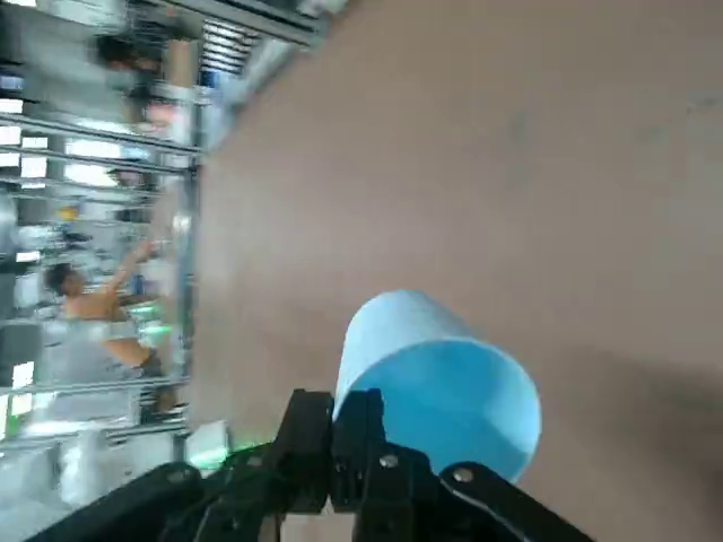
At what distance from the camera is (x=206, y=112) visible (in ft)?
5.769

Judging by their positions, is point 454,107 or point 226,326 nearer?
point 454,107

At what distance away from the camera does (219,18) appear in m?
0.702

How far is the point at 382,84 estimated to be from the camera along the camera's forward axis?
59.2cm

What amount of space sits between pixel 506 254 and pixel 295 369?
1.773ft

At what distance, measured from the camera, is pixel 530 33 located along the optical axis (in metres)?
0.380

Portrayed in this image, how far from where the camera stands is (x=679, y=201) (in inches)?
10.79

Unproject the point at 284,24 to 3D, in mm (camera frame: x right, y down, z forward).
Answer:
(-142, -443, 764)

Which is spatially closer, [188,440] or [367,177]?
[367,177]

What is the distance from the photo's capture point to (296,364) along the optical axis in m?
0.826

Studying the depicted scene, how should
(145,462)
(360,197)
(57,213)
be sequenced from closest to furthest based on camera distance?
(360,197) → (145,462) → (57,213)

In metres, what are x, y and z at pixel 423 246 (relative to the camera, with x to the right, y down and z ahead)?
(0.066, -0.033, 0.500)

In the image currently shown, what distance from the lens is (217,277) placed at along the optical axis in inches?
58.00

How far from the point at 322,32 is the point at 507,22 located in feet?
1.523

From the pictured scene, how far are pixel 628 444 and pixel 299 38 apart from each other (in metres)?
0.797

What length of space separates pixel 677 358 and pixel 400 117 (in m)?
0.404

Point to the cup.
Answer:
(440, 378)

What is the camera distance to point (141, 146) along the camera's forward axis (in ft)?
5.642
